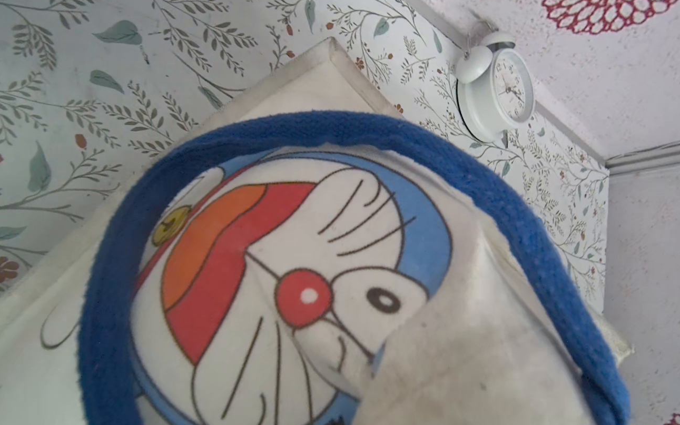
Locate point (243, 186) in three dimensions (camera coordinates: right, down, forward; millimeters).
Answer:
(-38, -9, 142)

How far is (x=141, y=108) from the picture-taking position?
29.2 centimetres

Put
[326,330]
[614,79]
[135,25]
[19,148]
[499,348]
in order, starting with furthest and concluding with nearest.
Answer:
[614,79] → [135,25] → [19,148] → [326,330] → [499,348]

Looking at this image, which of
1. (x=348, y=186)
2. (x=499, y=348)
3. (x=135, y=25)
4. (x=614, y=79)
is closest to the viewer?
(x=499, y=348)

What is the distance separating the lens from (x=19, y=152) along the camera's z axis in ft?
0.826

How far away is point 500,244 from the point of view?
0.111 m

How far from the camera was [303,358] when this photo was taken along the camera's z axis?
0.350 ft

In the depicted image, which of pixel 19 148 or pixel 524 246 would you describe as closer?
pixel 524 246

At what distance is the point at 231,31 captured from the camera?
33.3cm

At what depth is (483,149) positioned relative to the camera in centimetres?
51.0

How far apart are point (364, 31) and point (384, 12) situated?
42 mm

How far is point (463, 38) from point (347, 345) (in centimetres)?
52.9

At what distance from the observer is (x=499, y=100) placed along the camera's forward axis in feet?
1.538

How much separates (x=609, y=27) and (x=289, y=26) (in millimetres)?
458

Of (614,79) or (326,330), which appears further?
(614,79)

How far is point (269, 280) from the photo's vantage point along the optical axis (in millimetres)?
120

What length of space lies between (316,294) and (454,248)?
4.5 cm

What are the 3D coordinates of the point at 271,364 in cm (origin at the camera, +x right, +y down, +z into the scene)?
(-2.1, 4.5, 10.9)

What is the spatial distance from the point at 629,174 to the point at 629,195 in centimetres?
4.6

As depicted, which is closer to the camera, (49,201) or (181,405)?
(181,405)

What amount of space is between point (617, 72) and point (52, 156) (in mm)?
745

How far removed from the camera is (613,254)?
30.01 inches

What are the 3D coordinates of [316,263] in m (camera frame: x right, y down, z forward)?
(-0.008, 0.016, 0.118)
